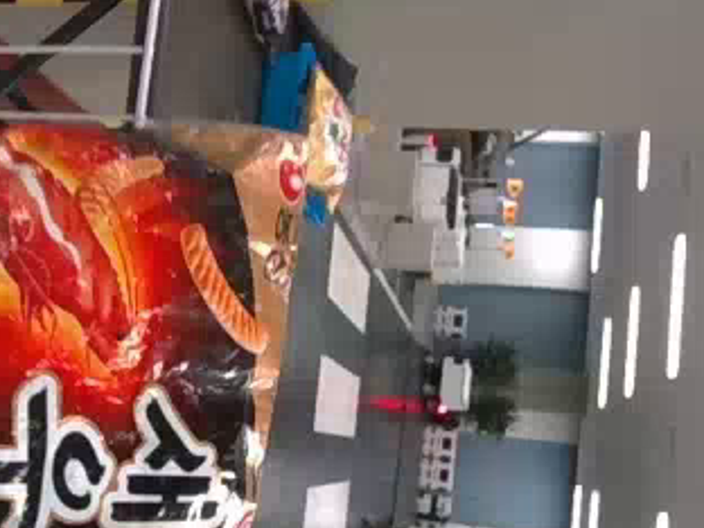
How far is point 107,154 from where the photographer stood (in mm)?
252

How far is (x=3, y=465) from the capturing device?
0.714ft

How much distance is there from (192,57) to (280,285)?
0.945 metres

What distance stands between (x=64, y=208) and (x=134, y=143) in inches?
1.28

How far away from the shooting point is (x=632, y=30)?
5.811 ft

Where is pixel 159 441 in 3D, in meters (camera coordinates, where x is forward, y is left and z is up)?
(0.253, 0.056, -0.052)

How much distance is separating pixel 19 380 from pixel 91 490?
1.49 inches

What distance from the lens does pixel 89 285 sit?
9.41 inches

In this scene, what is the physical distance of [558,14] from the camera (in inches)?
69.09

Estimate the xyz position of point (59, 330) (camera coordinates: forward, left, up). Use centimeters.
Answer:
(23.2, 7.8, -1.8)

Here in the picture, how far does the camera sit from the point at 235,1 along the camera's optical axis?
4.336 feet

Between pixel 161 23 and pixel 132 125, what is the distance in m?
0.870

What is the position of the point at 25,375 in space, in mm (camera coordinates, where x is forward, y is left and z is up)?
(224, 85, -29)

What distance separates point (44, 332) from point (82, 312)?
0.012 m

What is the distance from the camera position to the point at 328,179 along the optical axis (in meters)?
1.498

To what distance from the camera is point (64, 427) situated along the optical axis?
23.1cm

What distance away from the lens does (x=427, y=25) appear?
1.828 m
